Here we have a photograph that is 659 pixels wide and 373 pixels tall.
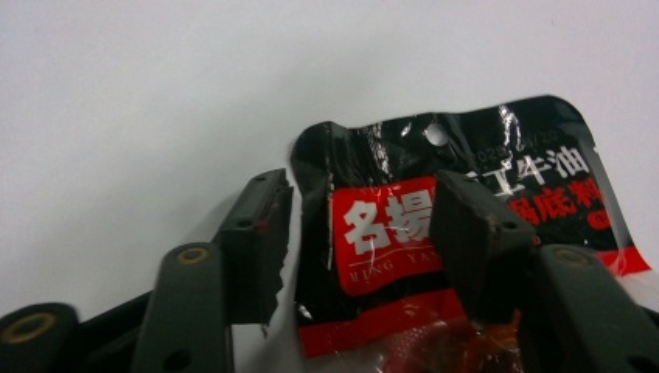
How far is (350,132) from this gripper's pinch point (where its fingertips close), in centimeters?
2.6

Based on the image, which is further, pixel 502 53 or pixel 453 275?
pixel 502 53

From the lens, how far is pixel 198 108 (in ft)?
0.393

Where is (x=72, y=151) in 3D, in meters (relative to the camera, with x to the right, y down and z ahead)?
(-0.087, -0.012, 0.113)

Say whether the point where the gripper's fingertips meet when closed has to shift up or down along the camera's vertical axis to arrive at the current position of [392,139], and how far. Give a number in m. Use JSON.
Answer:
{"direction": "up", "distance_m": 0.023}

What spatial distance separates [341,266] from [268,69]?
0.077 meters

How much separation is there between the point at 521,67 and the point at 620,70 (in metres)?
0.040

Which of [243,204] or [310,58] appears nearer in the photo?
[243,204]

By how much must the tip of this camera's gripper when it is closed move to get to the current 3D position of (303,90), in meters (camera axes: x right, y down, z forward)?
(-0.019, -0.043, 0.010)

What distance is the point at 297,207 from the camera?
101mm

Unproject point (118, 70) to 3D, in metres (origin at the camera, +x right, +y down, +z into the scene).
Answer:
(-0.077, -0.043, 0.123)

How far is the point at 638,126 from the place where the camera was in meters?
0.126

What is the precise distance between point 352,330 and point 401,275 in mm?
23

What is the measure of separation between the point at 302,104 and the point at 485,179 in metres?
0.067

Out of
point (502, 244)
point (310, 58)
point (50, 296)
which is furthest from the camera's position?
point (310, 58)

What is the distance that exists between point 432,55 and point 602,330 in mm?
110

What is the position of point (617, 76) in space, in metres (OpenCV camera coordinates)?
(0.113, -0.043, 0.132)

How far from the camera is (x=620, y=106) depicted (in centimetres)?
12.8

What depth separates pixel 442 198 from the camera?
0.087m

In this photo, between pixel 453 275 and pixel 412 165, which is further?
pixel 412 165

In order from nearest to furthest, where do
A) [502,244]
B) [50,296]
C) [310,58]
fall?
[502,244] → [50,296] → [310,58]

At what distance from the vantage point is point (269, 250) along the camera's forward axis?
7.6 cm

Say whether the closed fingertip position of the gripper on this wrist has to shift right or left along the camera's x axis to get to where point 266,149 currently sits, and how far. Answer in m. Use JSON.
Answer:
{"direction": "left", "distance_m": 0.031}

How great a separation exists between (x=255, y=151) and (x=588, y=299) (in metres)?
0.096

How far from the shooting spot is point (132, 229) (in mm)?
107

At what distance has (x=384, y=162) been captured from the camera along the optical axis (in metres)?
0.108

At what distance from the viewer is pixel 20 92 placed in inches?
4.65
